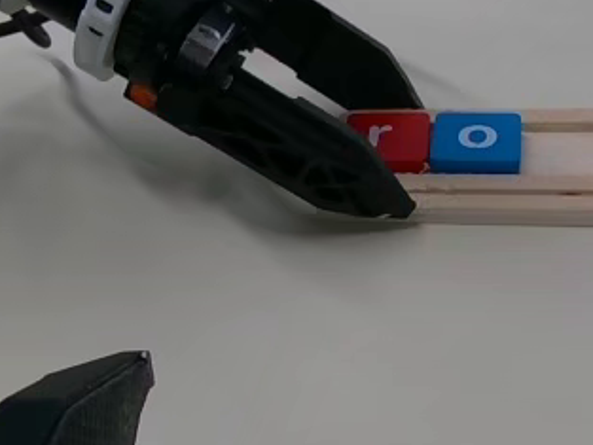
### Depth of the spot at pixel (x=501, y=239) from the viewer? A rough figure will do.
23 centimetres

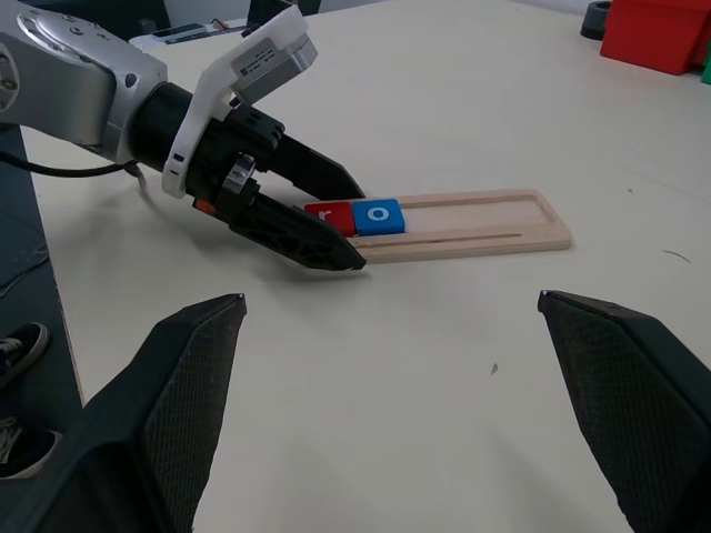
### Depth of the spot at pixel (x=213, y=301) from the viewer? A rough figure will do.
9 centimetres

